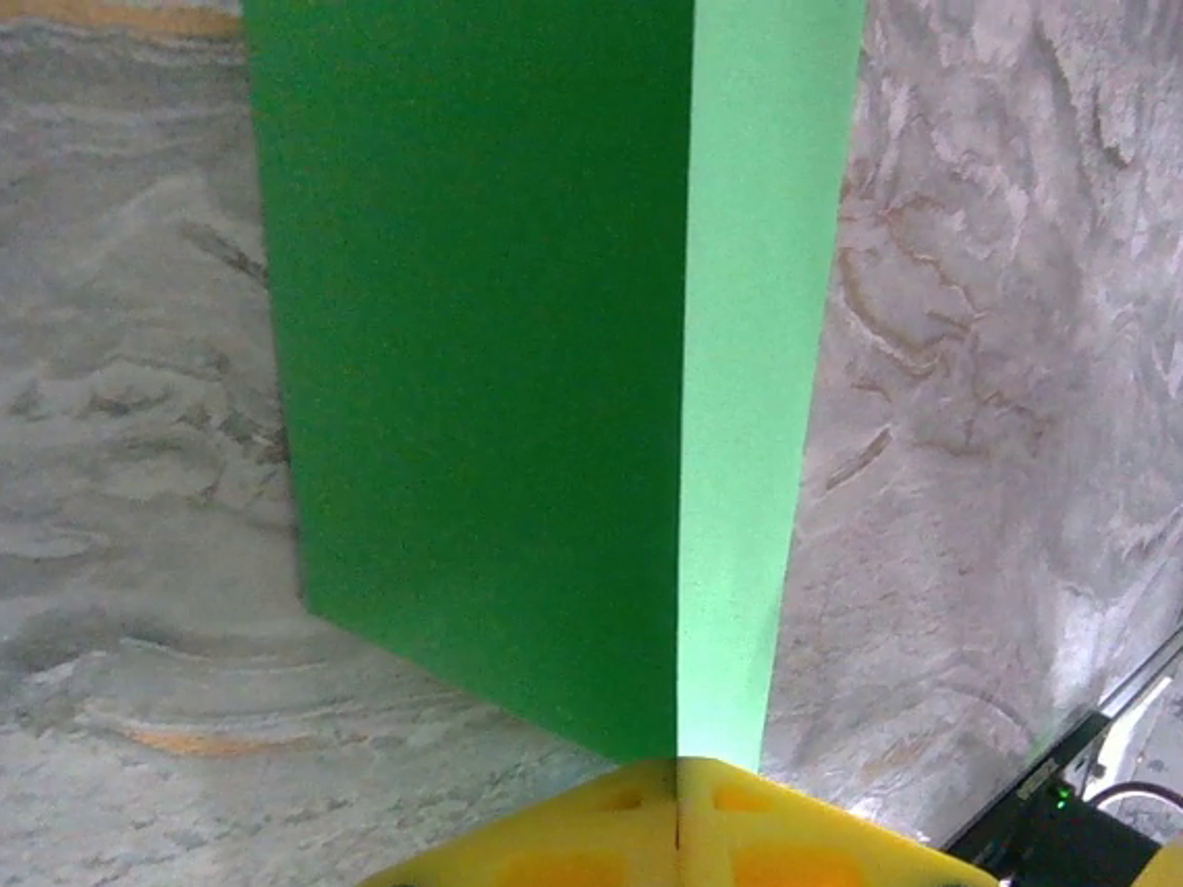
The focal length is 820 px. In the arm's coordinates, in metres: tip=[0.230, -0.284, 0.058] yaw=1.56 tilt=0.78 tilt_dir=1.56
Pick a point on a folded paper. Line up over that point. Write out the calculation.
Folded paper: at (488, 374)
Going straight down, the gripper lands at: (463, 643)
Error right in the image ≈ -0.010 m (measured in the arm's xy plane; from this camera angle, the point appears right of the landing spot)
Error up in the image ≈ 0.050 m
Image right, in the arm's axes = (cos(yaw), sin(yaw)) = (cos(1.56), sin(1.56)) = (0.011, 1.000)
Image up, in the arm's axes = (-sin(yaw), cos(yaw)) = (-1.000, 0.011)
Move = error right * image right + error up * image up = -0.010 * (0.011, 1.000) + 0.050 * (-1.000, 0.011) = (-0.050, -0.009) m
New position = tip + move = (0.230, -0.284) + (-0.050, -0.009) = (0.180, -0.293) m
Distance to move = sqrt((-0.050)^2 + (-0.009)^2) = 0.051 m
Already lined up (within 0.02 m)? 0.051 >= 0.02, so no
